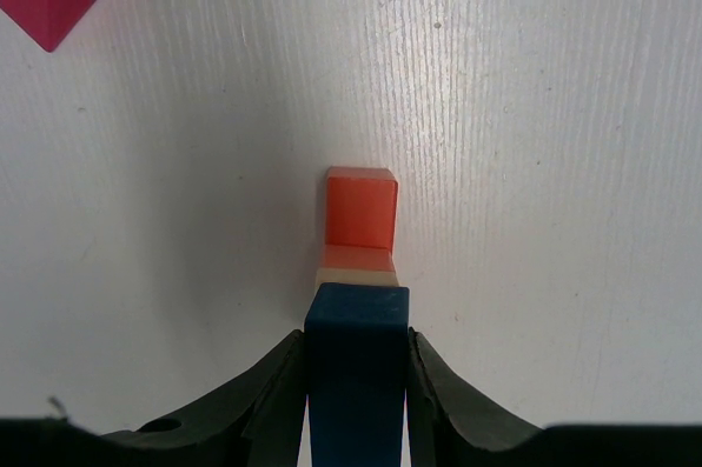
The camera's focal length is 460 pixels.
> Does the orange-red block seen at (362, 194) fail to be nearer the camera than the dark blue block seen at (357, 324)?
A: no B: yes
B
> In a camera coordinate system whose z axis points into the scene, would the dark blue block seen at (357, 324) sit at a higher z than the orange-red block seen at (362, 194)?
A: no B: yes
A
> Looking through the camera, which side of the magenta-red block seen at (48, 20) does the dark blue block seen at (357, 324) not sit on, left or right?
A: left B: right
A
> In the camera view, does sliding the dark blue block seen at (357, 324) away from the magenta-red block seen at (48, 20) mean moving it right or left?
A: right B: left
A
